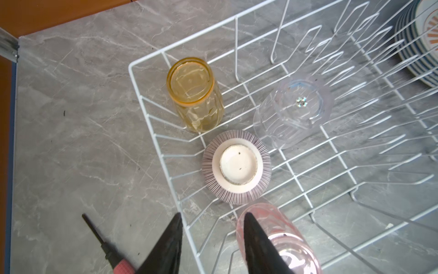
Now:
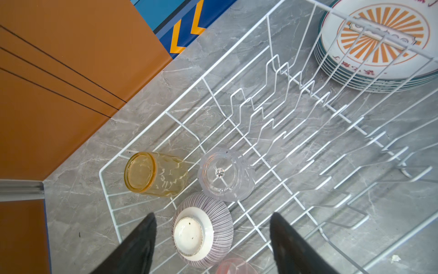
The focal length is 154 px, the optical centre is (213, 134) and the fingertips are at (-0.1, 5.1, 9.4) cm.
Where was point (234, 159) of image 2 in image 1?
[319, 91]
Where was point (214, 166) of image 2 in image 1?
[295, 92]
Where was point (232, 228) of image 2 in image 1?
[271, 173]
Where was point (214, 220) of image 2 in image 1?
[264, 157]
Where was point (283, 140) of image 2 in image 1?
[332, 102]
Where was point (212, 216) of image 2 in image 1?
[262, 153]
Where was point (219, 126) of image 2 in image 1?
[267, 70]
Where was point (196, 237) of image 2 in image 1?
[245, 168]
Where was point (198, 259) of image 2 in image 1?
[240, 192]
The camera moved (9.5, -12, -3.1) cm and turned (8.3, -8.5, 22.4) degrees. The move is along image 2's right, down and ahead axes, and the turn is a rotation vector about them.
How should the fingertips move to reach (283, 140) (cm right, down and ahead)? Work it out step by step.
In image 1: (332, 102)
Lens distortion: small
Corrected for the turn = (332, 102) rotated by (-8.3, 8.5, -22.4) degrees = (346, 71)
Parallax in y = 71 - 140 = -69 px
Pixels from centre = 71 - 134 = -63 px
Depth = (focal length × move down - pixels from centre × move ahead) / parallax = (154 × (-12) - (-63) × (-3.1)) / (-69) = (-1848 - 195.3) / (-69) = -2043.3 / (-69) = 29.6 cm
Right of the camera = (x - centre x) × depth / focal length = (283 - 213) × 29.6 / 154 = 13.5 cm
Down from the camera = (y - centre y) × depth / focal length = (140 - 134) × 29.6 / 154 = 1.2 cm
Offset = (right, down, depth) - fingertips = (13.5, 1.2, 29.6) - (-0.1, 5.1, 9.4) = (13.6, -3.9, 20.2) cm
Between the fingers? no
